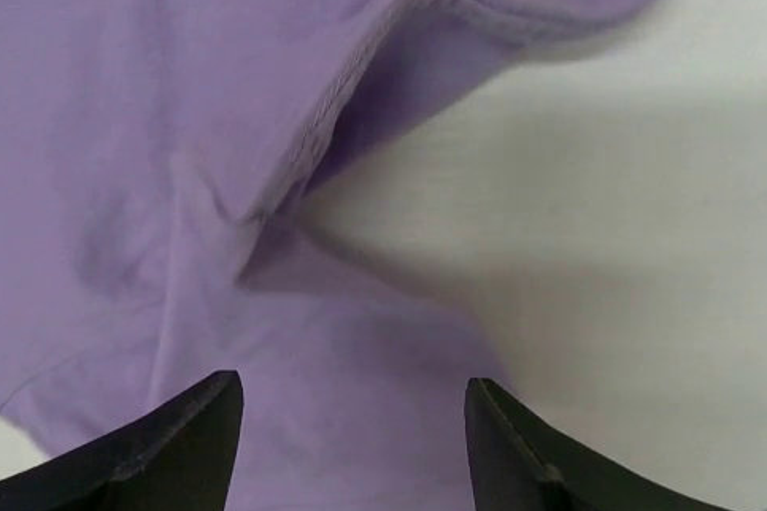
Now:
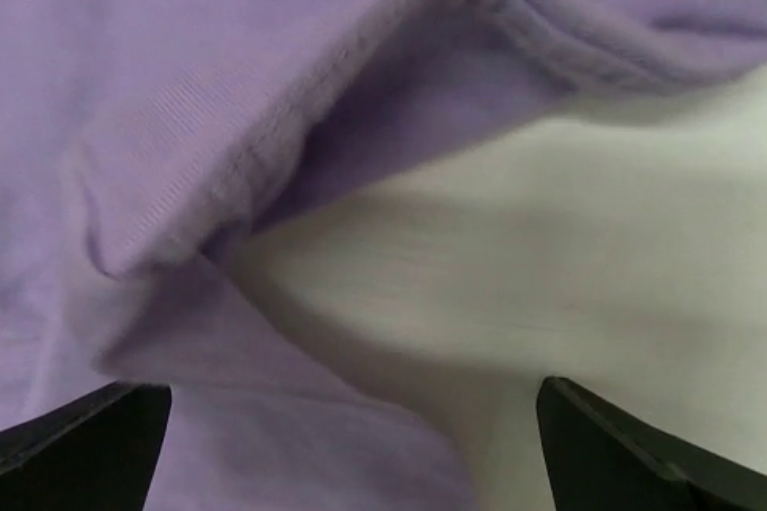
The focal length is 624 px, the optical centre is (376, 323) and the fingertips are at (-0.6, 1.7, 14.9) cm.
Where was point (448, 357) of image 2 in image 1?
[471, 261]
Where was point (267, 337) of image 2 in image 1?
[334, 269]
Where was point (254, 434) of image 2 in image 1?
[331, 349]
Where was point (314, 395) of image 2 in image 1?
[374, 311]
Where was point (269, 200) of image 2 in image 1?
[317, 164]
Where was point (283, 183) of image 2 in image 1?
[325, 150]
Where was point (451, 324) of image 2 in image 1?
[469, 235]
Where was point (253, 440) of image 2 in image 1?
[331, 355]
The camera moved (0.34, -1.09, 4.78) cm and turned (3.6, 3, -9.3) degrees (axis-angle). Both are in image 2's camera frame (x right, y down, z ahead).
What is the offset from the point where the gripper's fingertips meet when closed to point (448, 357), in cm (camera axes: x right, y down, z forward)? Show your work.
Same point in image 1: (471, 261)
Lens distortion: small
Without the rotation = (471, 261) rotated by (-3.6, -3, 9.3) degrees = (443, 314)
Shift in y = 314 - 357 = -43 px
Pixels from centre = 314 - 323 = -9 px
Depth = (focal length * move down - pixels from centre * move ahead) / shift = (624 * (-1.09) - (-9) * 4.78) / (-43) = (-680.16 - (-43.02)) / (-43) = -637.14 / (-43) = 14.8 cm
Right of the camera = (x - centre x) * depth / focal length = (448 - 376) * 14.8 / 624 = 1.7 cm
Down from the camera = (y - centre y) * depth / focal length = (357 - 323) * 14.8 / 624 = 0.8 cm
From the fingertips = (right, down, depth) - fingertips = (1.7, 0.8, 14.8) - (-0.6, 1.7, 14.9) = (2.3, -0.9, -0.1) cm
Between the fingers? maybe
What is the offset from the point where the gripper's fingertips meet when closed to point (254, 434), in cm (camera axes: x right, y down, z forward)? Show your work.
Same point in image 1: (331, 349)
Lens distortion: small
Without the rotation = (331, 349) rotated by (-3.6, -3, 9.3) degrees = (291, 378)
Shift in y = 378 - 434 = -56 px
Pixels from centre = 378 - 323 = 55 px
Depth = (focal length * move down - pixels from centre * move ahead) / shift = (624 * (-1.09) - 55 * 4.78) / (-56) = (-680.16 - 262.9) / (-56) = -943.06 / (-56) = 16.8 cm
Right of the camera = (x - centre x) * depth / focal length = (254 - 376) * 16.8 / 624 = -3.3 cm
Down from the camera = (y - centre y) * depth / focal length = (434 - 323) * 16.8 / 624 = 3.0 cm
From the fingertips = (right, down, depth) - fingertips = (-3.3, 3.0, 16.8) - (-0.6, 1.7, 14.9) = (-2.7, 1.3, 1.9) cm
Between the fingers? no
